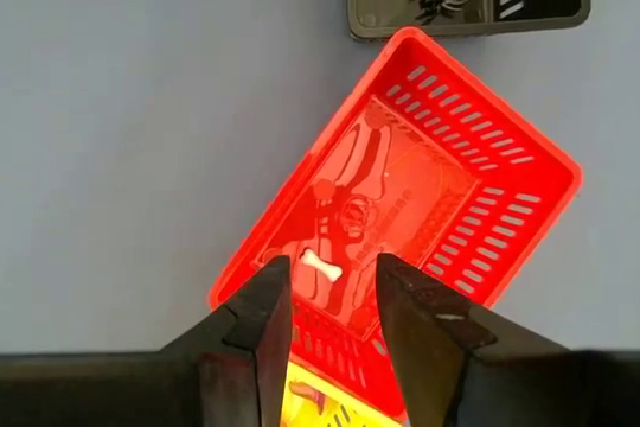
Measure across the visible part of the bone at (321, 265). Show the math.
Physical size ≈ 2.5 cm
Edges: (304, 253), (339, 277)
Apparent size = sqrt((339 - 304)^2 + (277 - 253)^2) = 42 px
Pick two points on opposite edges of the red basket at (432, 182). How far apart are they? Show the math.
Physical size ≈ 15.1 cm
Edges: (300, 364), (497, 96)
Apparent size = sqrt((497 - 300)^2 + (364 - 96)^2) = 333 px
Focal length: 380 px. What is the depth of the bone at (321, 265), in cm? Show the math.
Depth = focal length * physical size / apparent size = 380 * 2.5 / 42 = 22.6 cm
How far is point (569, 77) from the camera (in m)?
0.234
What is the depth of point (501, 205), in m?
0.210
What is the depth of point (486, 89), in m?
0.171
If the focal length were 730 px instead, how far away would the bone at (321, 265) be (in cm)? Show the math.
Depth = focal length * physical size / apparent size = 730 * 2.5 / 42 = 43.5 cm
